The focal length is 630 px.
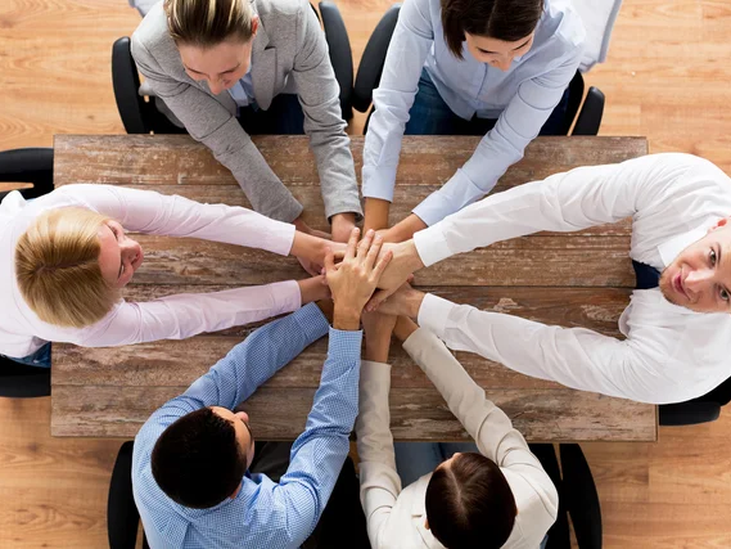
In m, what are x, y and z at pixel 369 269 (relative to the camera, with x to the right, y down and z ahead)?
(0.01, -0.01, 1.78)

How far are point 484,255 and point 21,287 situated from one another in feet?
4.02

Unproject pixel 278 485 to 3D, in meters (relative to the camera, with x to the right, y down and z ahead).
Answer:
(-0.24, 0.57, 1.70)

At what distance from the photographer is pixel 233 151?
179 cm

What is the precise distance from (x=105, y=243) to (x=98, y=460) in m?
1.38

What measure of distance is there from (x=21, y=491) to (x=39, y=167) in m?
1.35

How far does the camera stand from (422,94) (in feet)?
7.09

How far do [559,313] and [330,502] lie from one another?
0.91m

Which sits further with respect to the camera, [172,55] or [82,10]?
[82,10]

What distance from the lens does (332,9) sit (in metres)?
2.04

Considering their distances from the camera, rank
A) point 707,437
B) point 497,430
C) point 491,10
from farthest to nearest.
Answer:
point 707,437
point 497,430
point 491,10

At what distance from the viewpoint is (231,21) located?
146 centimetres

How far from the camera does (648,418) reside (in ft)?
5.80

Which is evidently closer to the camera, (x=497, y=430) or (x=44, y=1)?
(x=497, y=430)

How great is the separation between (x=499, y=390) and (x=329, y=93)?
101 cm

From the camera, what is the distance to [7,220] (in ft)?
5.25

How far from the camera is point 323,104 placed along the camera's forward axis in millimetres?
1865

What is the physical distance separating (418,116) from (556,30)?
2.07ft

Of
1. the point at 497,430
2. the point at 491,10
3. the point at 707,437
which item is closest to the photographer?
the point at 491,10

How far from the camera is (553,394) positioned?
1789mm

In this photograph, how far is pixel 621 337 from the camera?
1.79 meters

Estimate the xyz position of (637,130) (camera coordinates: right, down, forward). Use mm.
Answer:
(1179, -623, 2704)

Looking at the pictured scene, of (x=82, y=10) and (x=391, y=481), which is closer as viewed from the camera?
(x=391, y=481)
